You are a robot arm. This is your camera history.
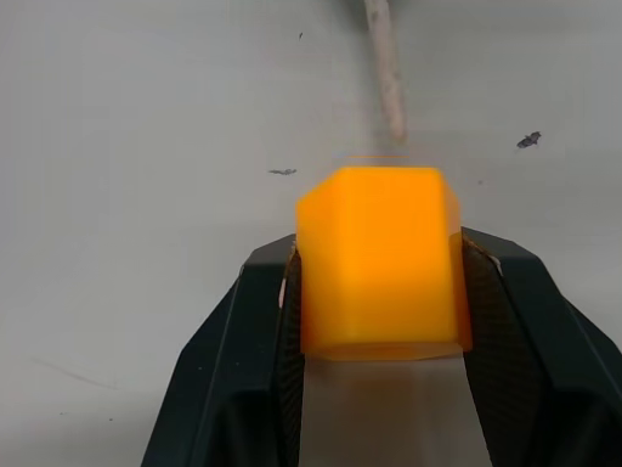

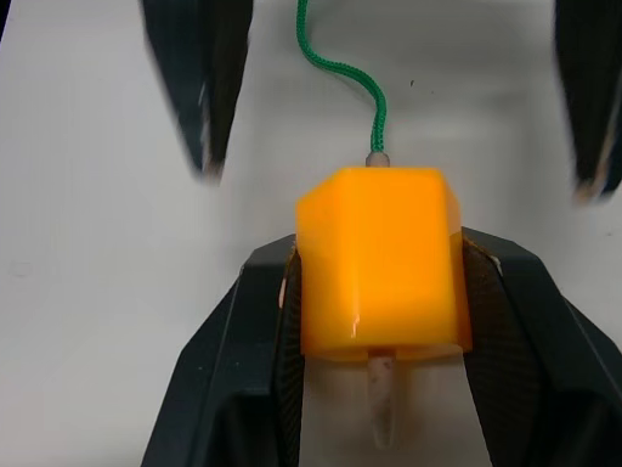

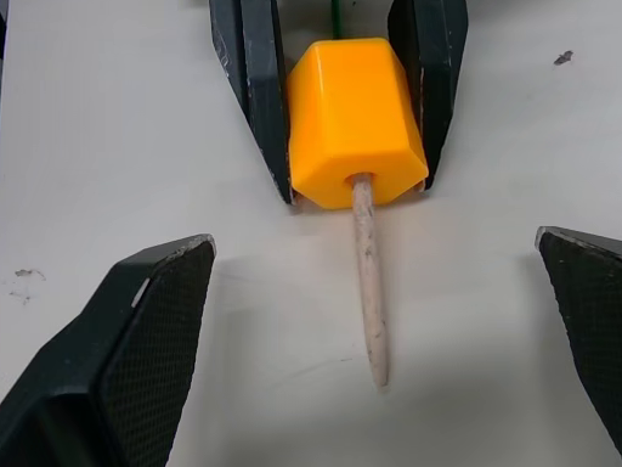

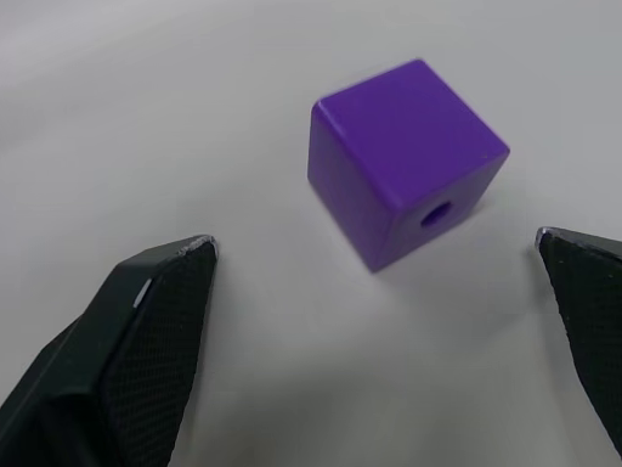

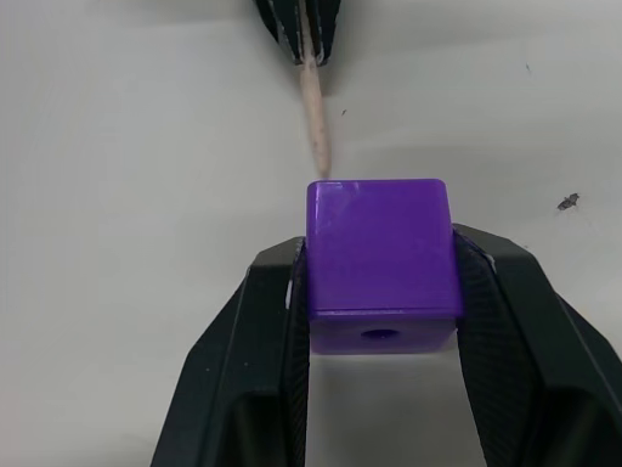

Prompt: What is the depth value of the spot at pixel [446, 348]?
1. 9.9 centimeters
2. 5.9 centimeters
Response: 1.

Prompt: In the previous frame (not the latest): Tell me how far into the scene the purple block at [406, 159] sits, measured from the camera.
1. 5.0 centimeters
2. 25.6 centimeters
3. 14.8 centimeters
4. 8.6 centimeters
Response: 4.

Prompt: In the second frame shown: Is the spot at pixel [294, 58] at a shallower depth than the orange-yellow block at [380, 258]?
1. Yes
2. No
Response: 2.

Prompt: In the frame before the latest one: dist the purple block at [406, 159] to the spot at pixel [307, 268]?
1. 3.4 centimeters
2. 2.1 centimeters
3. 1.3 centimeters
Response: 1.

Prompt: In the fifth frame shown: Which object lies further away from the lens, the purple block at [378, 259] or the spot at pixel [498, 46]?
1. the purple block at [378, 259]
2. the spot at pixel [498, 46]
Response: 2.

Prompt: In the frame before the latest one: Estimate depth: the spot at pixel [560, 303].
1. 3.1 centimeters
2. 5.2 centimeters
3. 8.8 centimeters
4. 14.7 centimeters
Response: 3.

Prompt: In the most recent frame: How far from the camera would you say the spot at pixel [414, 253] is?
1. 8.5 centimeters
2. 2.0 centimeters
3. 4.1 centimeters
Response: 1.

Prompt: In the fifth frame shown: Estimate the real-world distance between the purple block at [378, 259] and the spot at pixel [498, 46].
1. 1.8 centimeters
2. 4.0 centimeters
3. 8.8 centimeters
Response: 3.

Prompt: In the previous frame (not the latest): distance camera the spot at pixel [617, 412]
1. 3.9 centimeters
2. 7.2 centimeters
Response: 2.

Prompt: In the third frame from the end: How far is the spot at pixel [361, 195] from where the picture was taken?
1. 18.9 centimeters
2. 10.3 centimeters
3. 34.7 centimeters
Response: 2.

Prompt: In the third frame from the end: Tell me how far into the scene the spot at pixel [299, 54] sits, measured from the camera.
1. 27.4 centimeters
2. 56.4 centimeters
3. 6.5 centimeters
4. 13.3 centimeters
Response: 4.

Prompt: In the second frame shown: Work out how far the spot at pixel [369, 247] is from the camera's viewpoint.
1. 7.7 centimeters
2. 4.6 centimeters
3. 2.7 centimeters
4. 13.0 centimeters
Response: 1.

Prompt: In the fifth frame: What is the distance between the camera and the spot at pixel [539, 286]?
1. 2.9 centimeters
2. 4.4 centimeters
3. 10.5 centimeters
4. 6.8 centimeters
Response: 4.

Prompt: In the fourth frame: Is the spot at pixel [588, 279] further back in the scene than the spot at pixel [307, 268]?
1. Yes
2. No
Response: 2.

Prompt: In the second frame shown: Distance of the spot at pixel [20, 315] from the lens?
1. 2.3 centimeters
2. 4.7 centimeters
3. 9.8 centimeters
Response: 3.

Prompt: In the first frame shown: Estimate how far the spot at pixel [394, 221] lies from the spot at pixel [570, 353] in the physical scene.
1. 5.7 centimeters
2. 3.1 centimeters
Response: 2.

